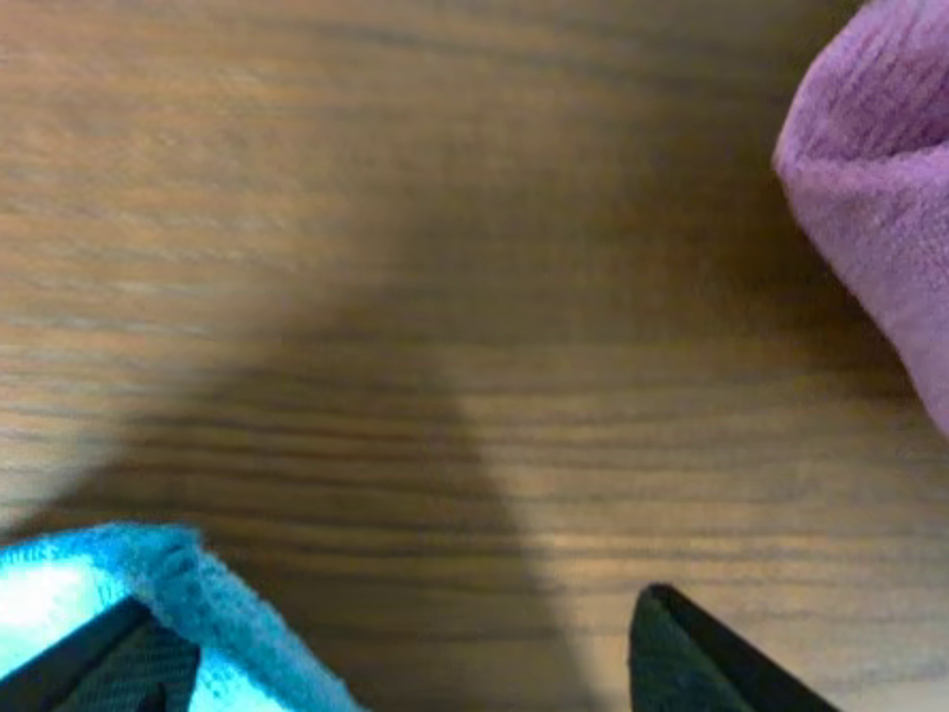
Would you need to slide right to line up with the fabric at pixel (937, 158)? yes
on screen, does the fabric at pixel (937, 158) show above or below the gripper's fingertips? above
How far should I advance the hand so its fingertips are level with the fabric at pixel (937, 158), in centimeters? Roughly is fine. 4 cm
